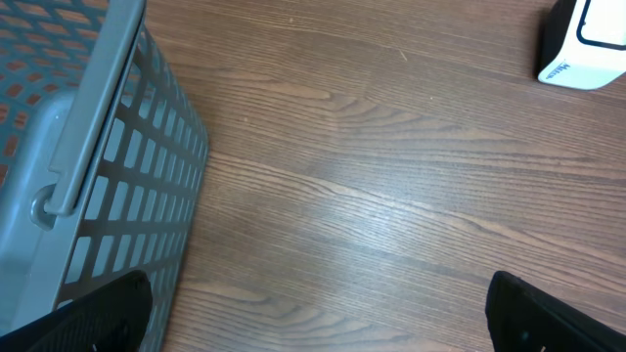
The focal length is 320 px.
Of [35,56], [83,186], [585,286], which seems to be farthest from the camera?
[585,286]

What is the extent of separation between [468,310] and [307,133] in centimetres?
30.7

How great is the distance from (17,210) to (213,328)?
29.2 cm

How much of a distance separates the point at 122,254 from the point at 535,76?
546 millimetres

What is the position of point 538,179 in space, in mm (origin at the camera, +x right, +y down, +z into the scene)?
(302, 3, 424)

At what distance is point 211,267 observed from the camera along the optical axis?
40.7cm

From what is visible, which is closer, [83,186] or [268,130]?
[83,186]

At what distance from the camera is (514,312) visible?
0.263 feet

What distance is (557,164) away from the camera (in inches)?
16.84

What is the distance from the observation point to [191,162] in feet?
1.117

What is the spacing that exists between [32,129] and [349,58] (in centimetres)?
43.2

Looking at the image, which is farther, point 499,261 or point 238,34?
point 238,34

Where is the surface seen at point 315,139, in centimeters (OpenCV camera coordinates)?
(0.2, -5.1, 43.5)

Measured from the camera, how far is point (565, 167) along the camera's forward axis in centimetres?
42.7

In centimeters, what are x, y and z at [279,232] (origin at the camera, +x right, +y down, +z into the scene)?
(-4.5, 7.2, 41.4)

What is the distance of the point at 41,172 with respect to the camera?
40.9 centimetres

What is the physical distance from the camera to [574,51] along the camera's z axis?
0.389 metres

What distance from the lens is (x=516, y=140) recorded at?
0.434 metres

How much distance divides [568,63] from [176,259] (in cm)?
53.6

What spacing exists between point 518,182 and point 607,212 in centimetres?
12.1

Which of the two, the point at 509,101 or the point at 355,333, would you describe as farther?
the point at 509,101

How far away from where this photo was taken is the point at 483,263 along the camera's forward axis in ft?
1.333

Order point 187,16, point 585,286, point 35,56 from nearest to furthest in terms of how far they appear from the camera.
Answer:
point 35,56 → point 585,286 → point 187,16
